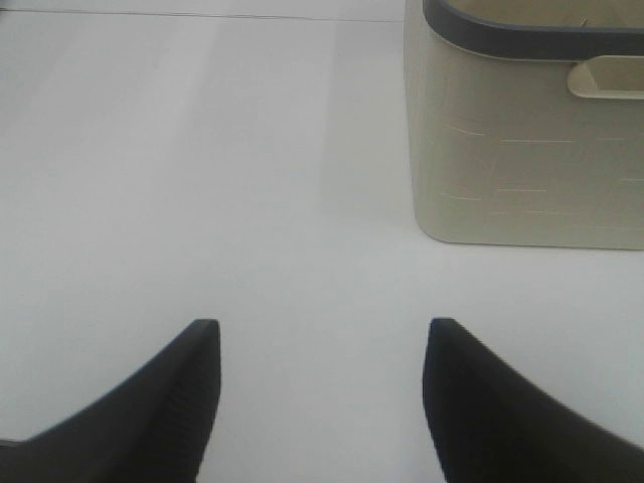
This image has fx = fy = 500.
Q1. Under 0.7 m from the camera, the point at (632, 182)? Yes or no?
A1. yes

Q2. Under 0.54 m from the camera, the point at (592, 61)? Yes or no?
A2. yes

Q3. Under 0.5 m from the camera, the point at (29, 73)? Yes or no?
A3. no

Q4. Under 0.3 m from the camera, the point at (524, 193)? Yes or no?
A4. no

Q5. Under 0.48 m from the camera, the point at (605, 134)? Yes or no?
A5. yes

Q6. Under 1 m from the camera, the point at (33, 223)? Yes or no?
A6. yes

